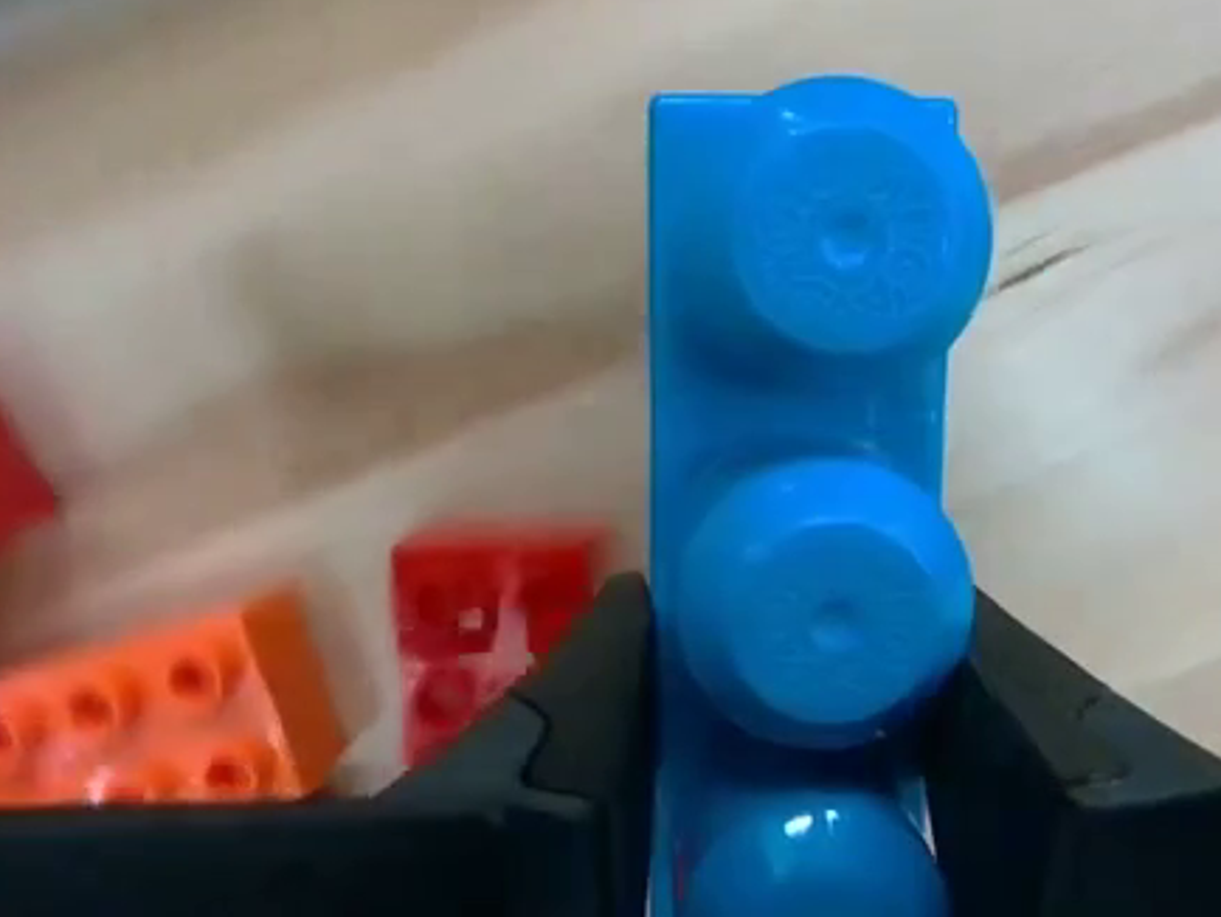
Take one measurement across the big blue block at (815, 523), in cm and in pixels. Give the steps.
Actual size ≈ 2.8 cm
Edges: (654, 523), (946, 523)
Size in pixels = 946 - 654 = 292 px
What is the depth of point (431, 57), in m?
0.148
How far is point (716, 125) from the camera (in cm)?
8.1
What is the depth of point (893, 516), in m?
0.075
